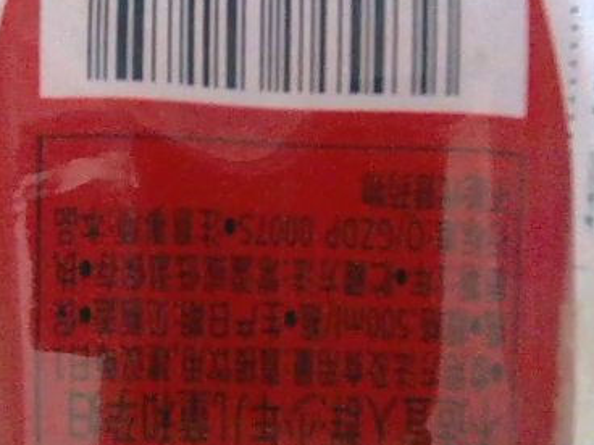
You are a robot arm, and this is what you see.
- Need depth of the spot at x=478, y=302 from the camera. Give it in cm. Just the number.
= 5.7
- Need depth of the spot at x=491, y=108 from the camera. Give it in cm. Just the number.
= 5.8
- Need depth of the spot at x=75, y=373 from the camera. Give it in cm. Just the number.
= 5.2
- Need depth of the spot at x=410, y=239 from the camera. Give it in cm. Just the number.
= 5.6
